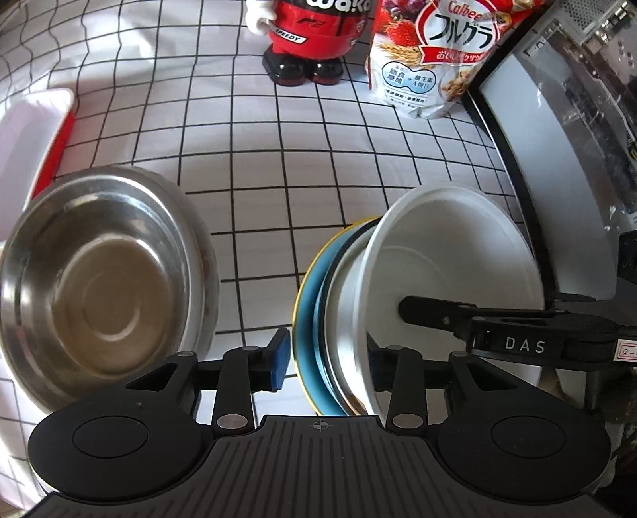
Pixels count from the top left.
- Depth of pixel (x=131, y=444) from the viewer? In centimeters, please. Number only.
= 4.6
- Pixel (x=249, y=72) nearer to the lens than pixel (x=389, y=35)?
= nope
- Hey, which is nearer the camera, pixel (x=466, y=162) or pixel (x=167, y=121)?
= pixel (x=167, y=121)
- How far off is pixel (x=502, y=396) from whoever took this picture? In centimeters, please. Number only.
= 6.1
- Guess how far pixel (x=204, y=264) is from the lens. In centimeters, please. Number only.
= 17.4
